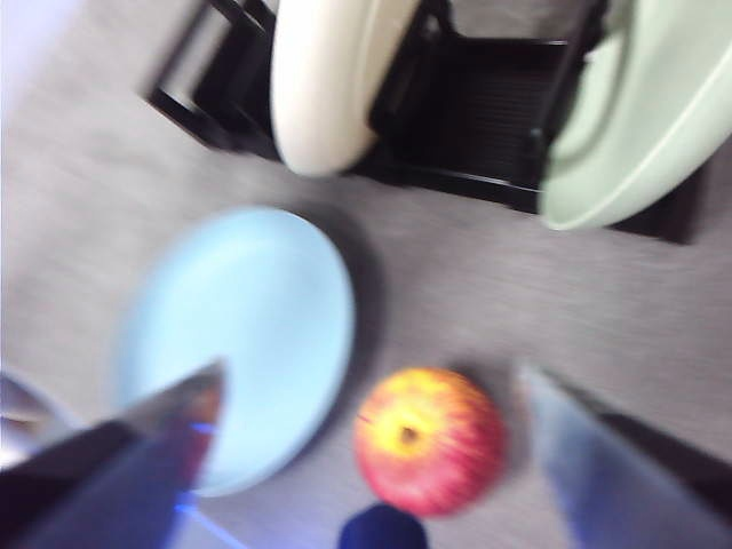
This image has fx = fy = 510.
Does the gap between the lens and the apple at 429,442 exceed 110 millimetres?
yes
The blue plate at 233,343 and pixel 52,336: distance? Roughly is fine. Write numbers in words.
two hundred twenty millimetres
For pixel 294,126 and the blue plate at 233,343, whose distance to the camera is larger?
the blue plate at 233,343
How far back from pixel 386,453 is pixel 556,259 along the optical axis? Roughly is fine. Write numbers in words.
fifty-eight millimetres
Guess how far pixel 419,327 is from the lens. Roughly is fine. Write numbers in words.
three hundred twenty-six millimetres
